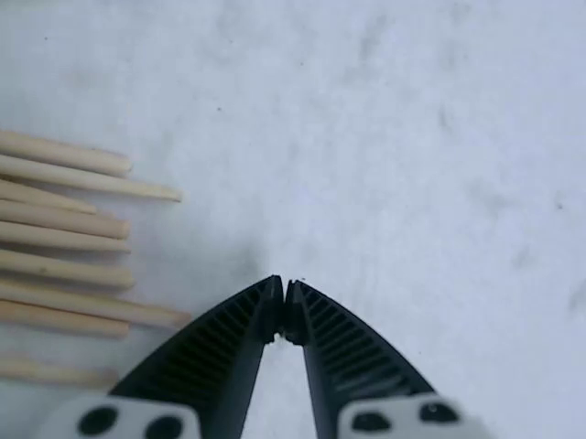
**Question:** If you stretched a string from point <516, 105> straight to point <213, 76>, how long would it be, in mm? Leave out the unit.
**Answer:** 129

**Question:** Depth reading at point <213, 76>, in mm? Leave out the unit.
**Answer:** 145

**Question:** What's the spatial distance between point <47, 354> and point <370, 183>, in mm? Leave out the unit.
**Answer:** 123

